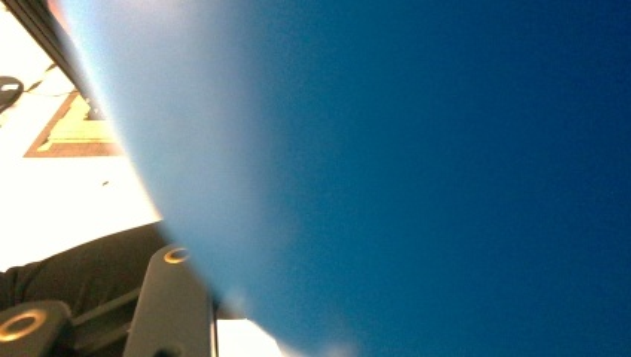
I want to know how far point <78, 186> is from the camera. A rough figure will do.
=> 47 inches from the camera.
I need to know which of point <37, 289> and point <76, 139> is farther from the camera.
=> The more distant is point <76, 139>.
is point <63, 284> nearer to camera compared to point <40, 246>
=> yes
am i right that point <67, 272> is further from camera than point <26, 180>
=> no
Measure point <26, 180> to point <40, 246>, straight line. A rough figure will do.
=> Somewhere around 14 inches.
